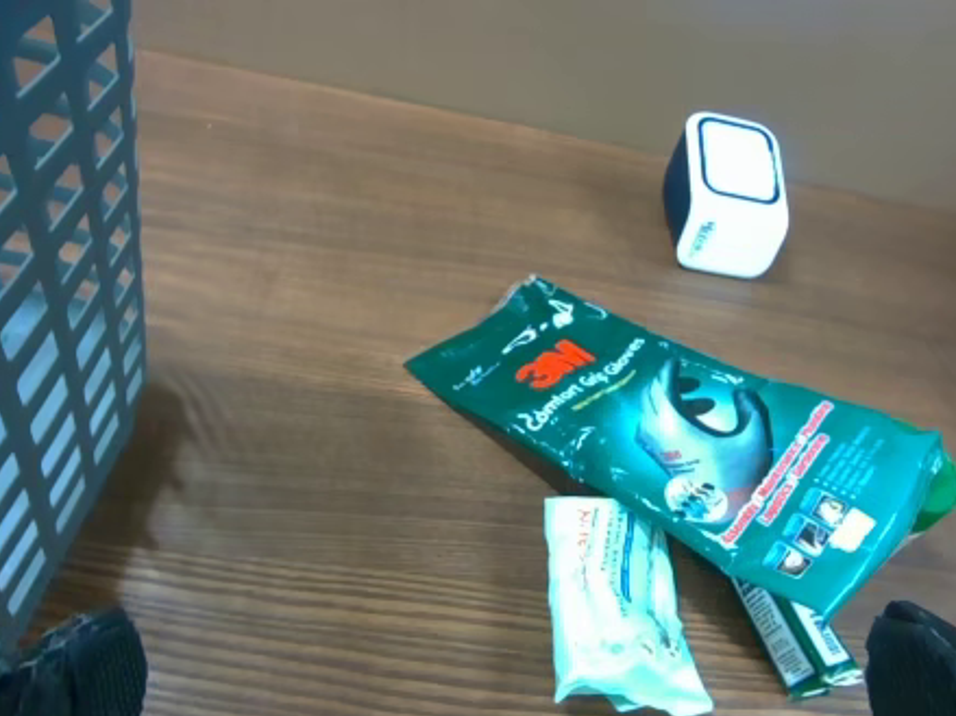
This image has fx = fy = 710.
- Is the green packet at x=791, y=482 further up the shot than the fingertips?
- Yes.
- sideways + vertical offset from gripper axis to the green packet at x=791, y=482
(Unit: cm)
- Right 14 centimeters, down 13 centimeters.
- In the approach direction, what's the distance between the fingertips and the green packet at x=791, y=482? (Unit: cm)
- 24 centimeters.
